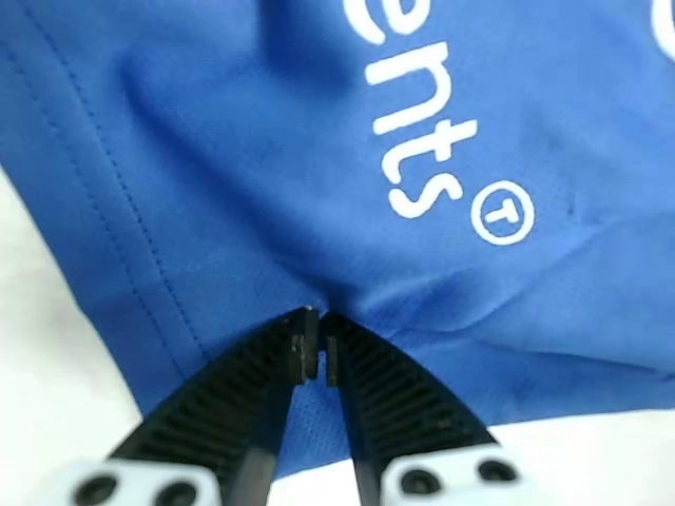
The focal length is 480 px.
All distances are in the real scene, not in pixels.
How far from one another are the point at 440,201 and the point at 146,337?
0.080m

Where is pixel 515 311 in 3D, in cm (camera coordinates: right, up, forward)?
(5.0, -1.6, 13.4)

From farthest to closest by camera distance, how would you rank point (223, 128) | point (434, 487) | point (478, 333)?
point (478, 333)
point (223, 128)
point (434, 487)

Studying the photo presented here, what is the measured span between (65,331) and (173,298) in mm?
30

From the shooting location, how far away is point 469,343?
13.8cm

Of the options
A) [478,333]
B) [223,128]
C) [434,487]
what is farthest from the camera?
[478,333]

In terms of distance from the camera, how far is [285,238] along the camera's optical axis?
11.3 cm

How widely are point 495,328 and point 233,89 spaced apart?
0.308 feet

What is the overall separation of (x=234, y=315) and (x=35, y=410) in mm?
64

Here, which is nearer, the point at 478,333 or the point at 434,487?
the point at 434,487

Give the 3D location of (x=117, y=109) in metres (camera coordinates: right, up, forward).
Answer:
(-0.046, 0.030, 0.101)

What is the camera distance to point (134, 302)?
0.376 feet

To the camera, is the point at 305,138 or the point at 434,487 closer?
the point at 434,487

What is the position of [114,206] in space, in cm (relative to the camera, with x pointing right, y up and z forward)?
(-4.9, 1.0, 10.6)

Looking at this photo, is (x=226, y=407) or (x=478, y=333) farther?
(x=478, y=333)

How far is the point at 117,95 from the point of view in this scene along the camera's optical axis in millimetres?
100

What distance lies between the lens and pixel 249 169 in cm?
10.5

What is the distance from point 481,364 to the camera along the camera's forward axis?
140 mm

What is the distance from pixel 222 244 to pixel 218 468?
5.4 cm

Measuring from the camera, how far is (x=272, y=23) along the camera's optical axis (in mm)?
100

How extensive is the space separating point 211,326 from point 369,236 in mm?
45

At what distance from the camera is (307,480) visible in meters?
0.140

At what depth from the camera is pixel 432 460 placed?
0.074m
